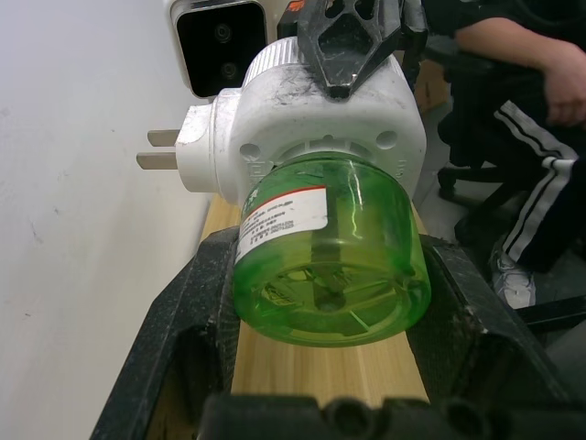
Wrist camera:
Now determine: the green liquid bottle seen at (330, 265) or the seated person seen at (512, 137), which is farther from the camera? seated person
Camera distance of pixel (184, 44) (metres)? 0.157
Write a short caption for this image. A plug-in device with a green container is held up by a robotic gripper.
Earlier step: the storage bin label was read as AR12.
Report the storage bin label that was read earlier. The storage bin label was read as AR12.
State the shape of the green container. Rounded, roughly cylindrical
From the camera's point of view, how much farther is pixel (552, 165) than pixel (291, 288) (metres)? 0.728
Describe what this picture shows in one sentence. A black gripper holds a white plug-in device with a transparent green container attached, while a person in dark striped pants sits in the background.
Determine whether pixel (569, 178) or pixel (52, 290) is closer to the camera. pixel (52, 290)
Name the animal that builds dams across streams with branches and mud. The beaver
